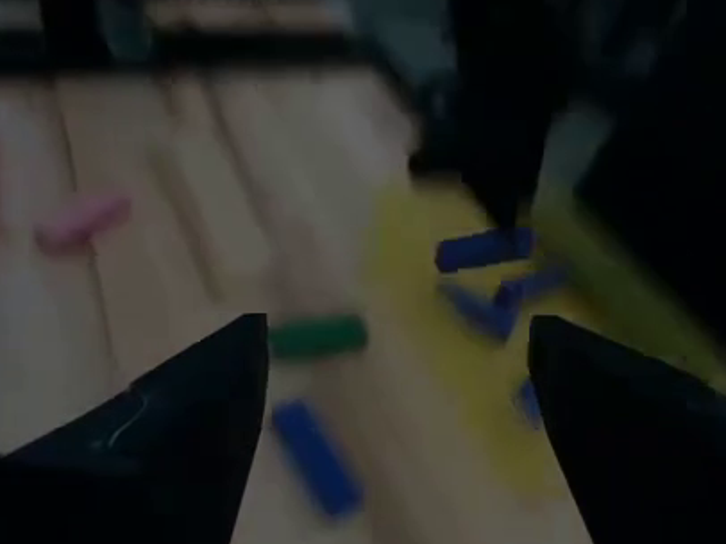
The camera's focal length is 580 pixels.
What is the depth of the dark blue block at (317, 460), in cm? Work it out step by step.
Physical size ≈ 7.7 cm
Opposite edges: (281, 405), (350, 512)
Size in the image = sqrt((350 - 281)^2 + (512 - 405)^2) = 127 px
Distance = focal length * physical size / size in the image = 580 * 7.7 / 127 = 35.2 cm
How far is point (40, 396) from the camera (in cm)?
35.6
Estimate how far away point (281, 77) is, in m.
0.698
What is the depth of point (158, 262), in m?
0.454
